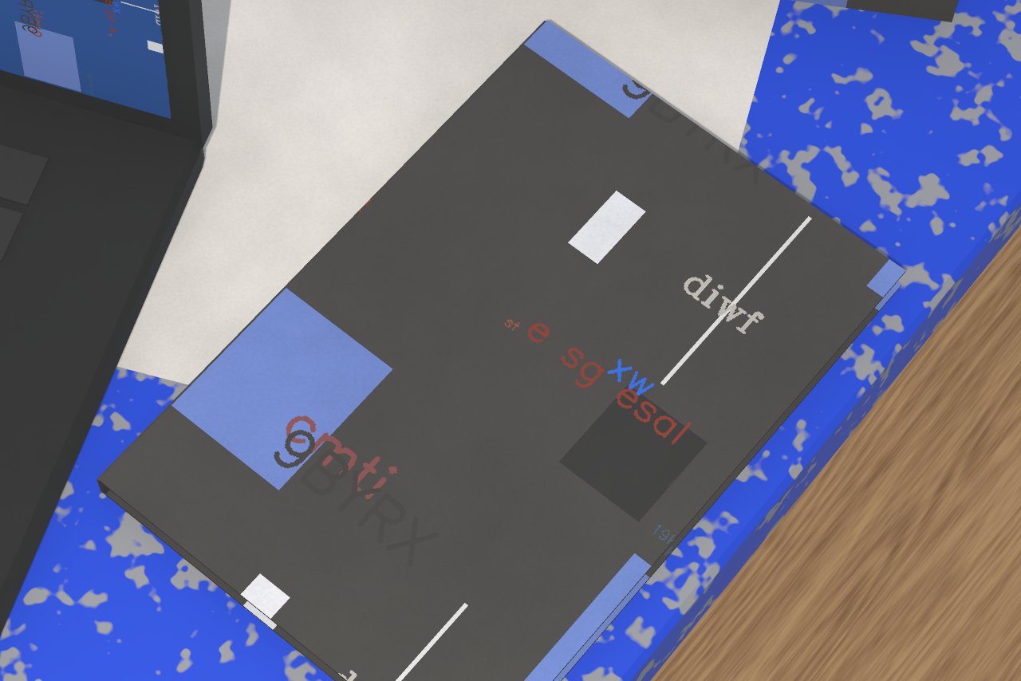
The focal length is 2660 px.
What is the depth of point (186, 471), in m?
0.727
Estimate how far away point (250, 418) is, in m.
0.734
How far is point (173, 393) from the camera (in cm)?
74.8
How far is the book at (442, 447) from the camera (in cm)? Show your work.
Physical span ≈ 19.4 cm
Endpoints: (280, 636), (711, 135)
Span in pixels = sqrt((711 - 280)^2 + (636 - 135)^2) = 661 px
Depth = focal length * physical span / span in pixels = 2660 * 19.4 / 661 = 78.1 cm
